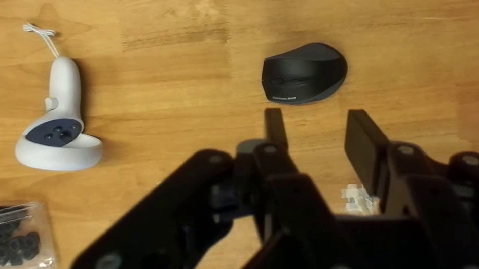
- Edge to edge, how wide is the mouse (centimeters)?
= 6.7
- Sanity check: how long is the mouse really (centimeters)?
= 10.4
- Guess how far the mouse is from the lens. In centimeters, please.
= 43.2
